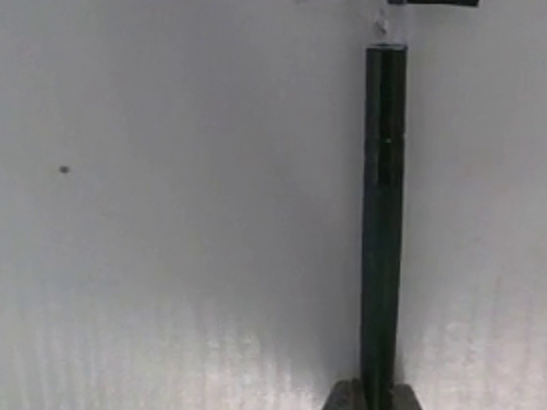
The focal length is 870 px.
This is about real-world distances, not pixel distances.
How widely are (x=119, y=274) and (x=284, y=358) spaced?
30 millimetres

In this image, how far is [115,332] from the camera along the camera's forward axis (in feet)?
0.47

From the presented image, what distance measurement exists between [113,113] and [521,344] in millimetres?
76

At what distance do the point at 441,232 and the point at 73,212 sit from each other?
2.23 inches

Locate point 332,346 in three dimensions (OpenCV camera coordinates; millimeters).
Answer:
(10, 24, 145)

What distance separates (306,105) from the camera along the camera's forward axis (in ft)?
0.42

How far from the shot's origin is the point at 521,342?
0.469ft

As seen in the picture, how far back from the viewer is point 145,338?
145 millimetres

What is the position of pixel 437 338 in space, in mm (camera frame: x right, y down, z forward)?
(28, 23, 143)

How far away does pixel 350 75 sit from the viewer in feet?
0.41

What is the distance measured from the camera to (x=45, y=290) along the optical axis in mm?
142

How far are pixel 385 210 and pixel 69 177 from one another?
0.05m

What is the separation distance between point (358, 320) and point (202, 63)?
0.05m

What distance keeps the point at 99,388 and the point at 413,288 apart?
5.6 cm

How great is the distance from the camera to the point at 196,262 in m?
0.14

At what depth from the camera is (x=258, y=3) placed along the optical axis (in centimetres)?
12.3

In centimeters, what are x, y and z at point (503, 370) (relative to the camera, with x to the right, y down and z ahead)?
(4.0, 2.9, 14.5)

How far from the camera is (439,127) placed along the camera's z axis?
12.9cm
